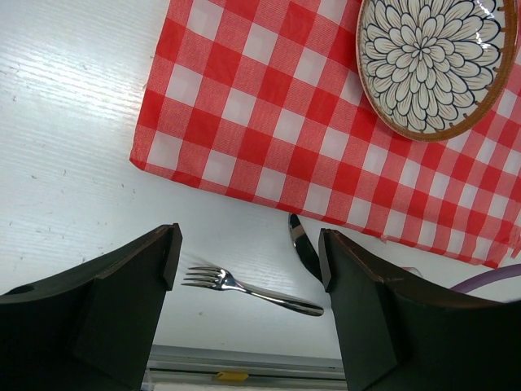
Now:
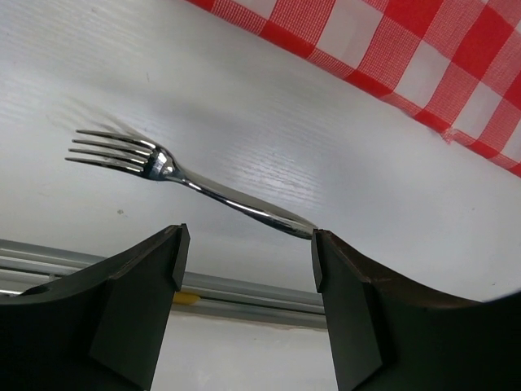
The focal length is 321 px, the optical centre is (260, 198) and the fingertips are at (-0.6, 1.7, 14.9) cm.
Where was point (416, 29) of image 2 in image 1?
[349, 193]
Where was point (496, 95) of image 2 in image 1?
[402, 214]
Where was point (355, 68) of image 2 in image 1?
[324, 215]
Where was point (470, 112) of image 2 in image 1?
[391, 225]
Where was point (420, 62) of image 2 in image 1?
[356, 206]
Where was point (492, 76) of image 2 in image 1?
[395, 205]
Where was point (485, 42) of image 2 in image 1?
[386, 191]
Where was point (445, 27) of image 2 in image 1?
[363, 189]
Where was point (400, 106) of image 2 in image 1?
[352, 228]
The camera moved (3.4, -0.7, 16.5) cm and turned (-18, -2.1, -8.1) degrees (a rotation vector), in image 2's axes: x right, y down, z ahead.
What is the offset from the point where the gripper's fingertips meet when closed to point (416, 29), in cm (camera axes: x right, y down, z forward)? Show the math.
Match in image 1: (349, 193)
Lens distortion: small
Without the rotation = (349, 193) rotated by (18, 2.1, 8.1) degrees = (374, 103)
Shift in y = 103 − 29 = 74 px
Pixels from centre = 103 − 198 = -95 px
Depth = (focal length × move down − pixels from centre × move ahead) ÷ shift = (321 × (-0.7) − (-95) × 16.5) ÷ 74 = (-224.7 − (-1567.5)) ÷ 74 = 1342.8 ÷ 74 = 18.1 cm
Right of the camera = (x − centre x) × depth ÷ focal length = (416 − 260) × 18.1 ÷ 321 = 8.8 cm
Down from the camera = (y − centre y) × depth ÷ focal length = (29 − 198) × 18.1 ÷ 321 = -9.5 cm
From the fingertips = (right, down, depth) − fingertips = (8.8, -9.5, 18.1) − (-0.6, 1.7, 14.9) = (9.4, -11.2, 3.2) cm
Between the fingers? no
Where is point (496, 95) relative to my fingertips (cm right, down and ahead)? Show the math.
Match in image 1: (402, 214)
Lens distortion: small
Without the rotation = (402, 214) rotated by (18, 2.1, 8.1) degrees = (424, 133)
Shift in x = 424 − 496 = -72 px
Pixels from centre = 424 − 260 = 164 px
Depth = (focal length × move right − pixels from centre × move ahead) ÷ shift = (321 × 3.4 − 164 × 16.5) ÷ (-72) = (1091.4 − 2706) ÷ (-72) = -1614.6 ÷ (-72) = 22.4 cm
Right of the camera ≈ 16.7 cm
Down from the camera ≈ -7.3 cm
From the fingertips = (right, down, depth) − fingertips = (16.7, -7.3, 22.4) − (-0.6, 1.7, 14.9) = (17.3, -9.0, 7.5) cm
Between the fingers? no
